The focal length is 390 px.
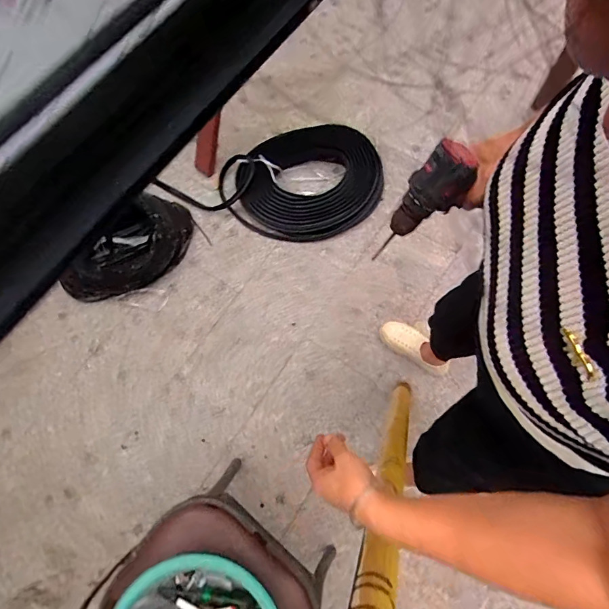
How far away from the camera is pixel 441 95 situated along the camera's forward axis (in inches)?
71.99

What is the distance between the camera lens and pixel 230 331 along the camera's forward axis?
139.1 cm

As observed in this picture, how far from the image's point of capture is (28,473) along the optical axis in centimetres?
124.6

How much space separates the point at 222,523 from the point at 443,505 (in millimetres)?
594

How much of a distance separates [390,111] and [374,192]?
1.621 ft

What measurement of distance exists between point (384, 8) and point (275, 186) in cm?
116.0

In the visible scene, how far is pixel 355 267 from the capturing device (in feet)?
4.81

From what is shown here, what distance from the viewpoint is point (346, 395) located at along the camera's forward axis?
1314mm

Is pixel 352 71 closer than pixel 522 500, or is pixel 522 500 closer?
pixel 522 500

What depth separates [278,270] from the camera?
1.47 metres

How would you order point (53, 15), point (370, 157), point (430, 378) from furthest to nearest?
point (370, 157) > point (430, 378) > point (53, 15)

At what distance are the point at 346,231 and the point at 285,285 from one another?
1.032ft

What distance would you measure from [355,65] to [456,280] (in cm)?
114.5

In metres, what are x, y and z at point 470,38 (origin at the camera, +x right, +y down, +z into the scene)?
(0.826, -1.317, 1.951)

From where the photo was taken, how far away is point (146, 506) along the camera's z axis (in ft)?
3.98

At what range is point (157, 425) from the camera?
1.29 metres

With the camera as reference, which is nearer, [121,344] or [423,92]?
[121,344]

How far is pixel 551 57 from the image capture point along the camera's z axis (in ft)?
6.02

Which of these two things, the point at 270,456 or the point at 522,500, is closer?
the point at 522,500

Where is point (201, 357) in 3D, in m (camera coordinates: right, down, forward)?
(-0.358, 0.185, 1.363)

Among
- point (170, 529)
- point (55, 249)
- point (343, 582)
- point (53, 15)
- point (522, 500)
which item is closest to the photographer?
point (53, 15)

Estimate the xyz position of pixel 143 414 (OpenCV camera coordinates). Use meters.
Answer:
(-0.532, 0.362, 1.300)

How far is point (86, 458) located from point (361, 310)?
1.03 meters
